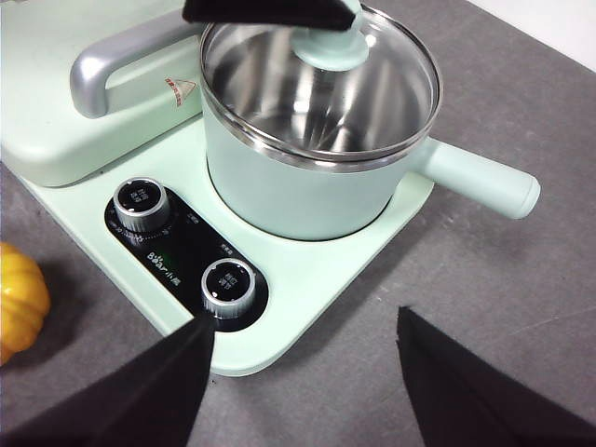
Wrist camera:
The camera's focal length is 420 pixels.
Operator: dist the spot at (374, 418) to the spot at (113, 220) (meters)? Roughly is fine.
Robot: Approximately 0.23 m
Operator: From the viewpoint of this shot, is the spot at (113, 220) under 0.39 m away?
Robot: Yes
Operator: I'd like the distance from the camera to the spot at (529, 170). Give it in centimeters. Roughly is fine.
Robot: Approximately 46 cm
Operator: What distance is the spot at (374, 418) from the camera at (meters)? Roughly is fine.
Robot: Approximately 0.30 m
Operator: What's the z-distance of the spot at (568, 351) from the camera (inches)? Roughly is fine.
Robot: Approximately 14 in
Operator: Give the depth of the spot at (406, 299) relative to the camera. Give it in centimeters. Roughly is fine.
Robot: Approximately 35 cm
